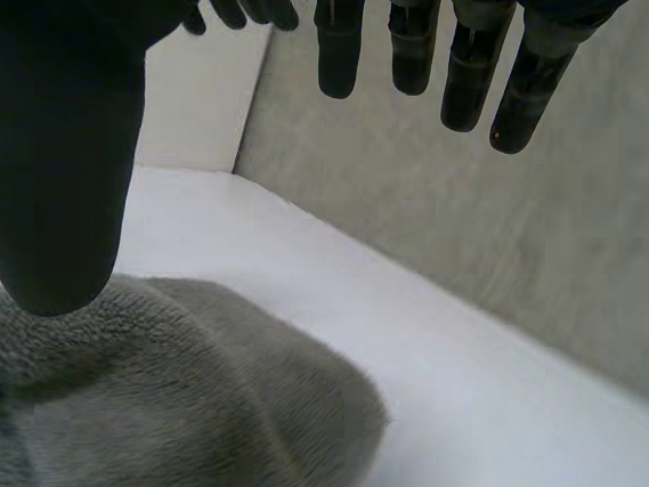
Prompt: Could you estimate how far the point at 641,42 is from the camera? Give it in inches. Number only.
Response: 20.8

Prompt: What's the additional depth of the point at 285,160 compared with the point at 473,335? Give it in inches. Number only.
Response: 12.1

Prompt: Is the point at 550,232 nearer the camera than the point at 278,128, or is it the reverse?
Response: point at 550,232

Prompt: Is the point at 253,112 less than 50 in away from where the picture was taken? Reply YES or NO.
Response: YES

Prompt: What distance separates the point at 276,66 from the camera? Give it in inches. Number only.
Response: 34.6

